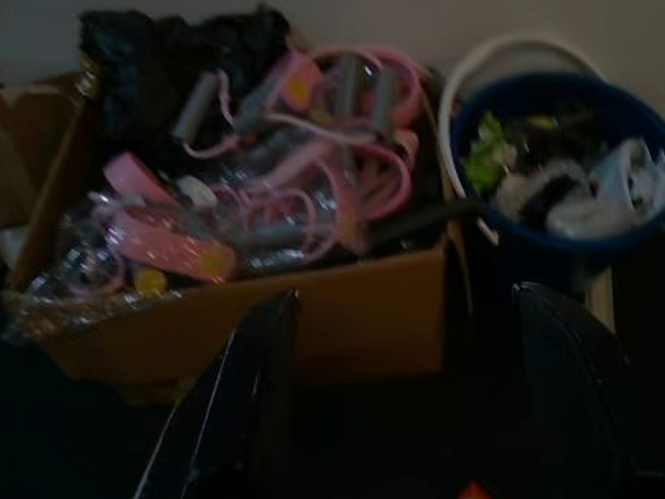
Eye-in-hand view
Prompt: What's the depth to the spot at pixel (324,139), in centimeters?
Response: approximately 67.9cm

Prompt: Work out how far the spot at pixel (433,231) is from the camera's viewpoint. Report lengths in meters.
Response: approximately 0.639m

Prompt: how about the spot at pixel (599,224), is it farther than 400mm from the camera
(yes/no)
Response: yes

